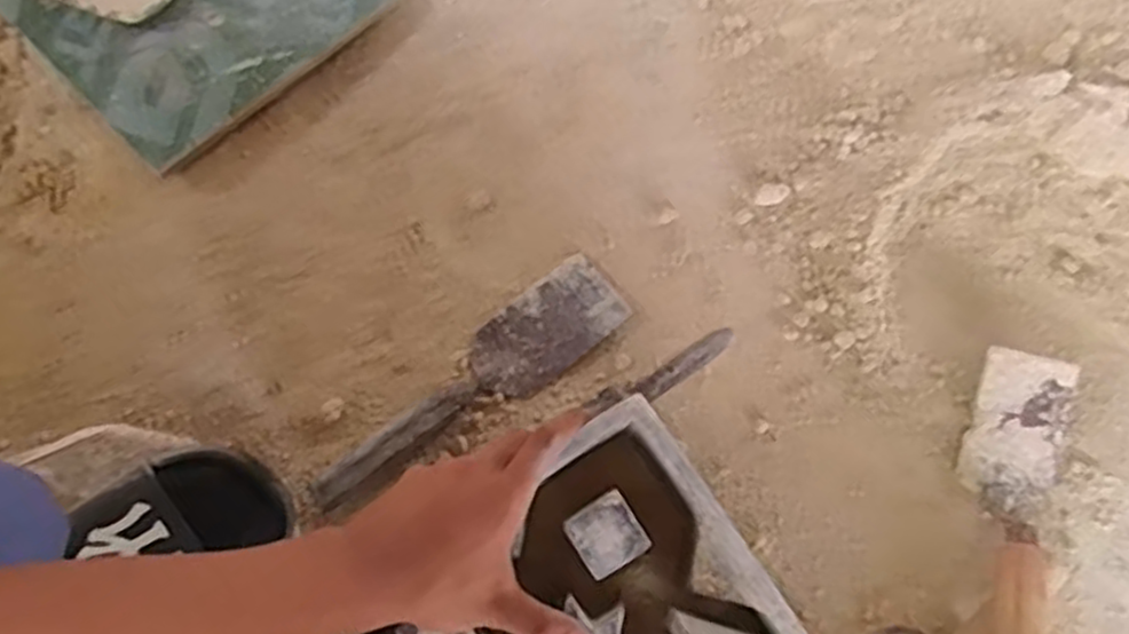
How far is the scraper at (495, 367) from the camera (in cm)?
61.7
